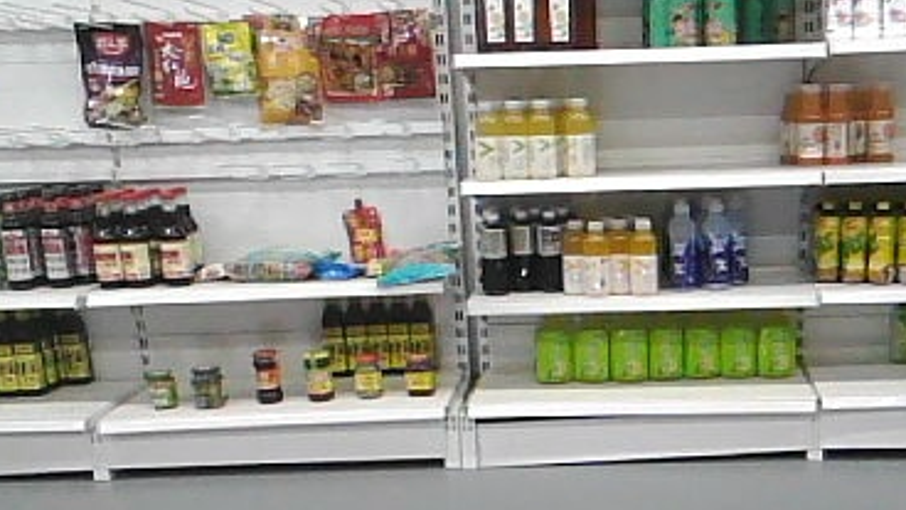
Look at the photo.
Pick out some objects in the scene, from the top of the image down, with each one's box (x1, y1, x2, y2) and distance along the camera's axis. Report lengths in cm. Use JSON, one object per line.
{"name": "snack bag", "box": [74, 22, 145, 128], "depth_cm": 322.8}
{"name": "snack bag", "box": [199, 22, 259, 96], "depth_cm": 323.4}
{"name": "snack bag", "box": [145, 22, 207, 108], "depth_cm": 326.1}
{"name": "white store shelf", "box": [460, 165, 822, 197], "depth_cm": 301.5}
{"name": "white store shelf", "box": [468, 283, 817, 318], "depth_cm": 307.9}
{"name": "small glass jar", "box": [303, 347, 335, 402], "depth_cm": 319.4}
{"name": "small glass jar", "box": [254, 347, 283, 404], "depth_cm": 321.4}
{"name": "small glass jar", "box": [355, 350, 384, 399], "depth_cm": 322.6}
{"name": "small glass jar", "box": [404, 352, 436, 397], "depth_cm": 321.6}
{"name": "small glass jar", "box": [192, 365, 226, 409], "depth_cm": 319.0}
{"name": "small glass jar", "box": [145, 370, 180, 411], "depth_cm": 322.9}

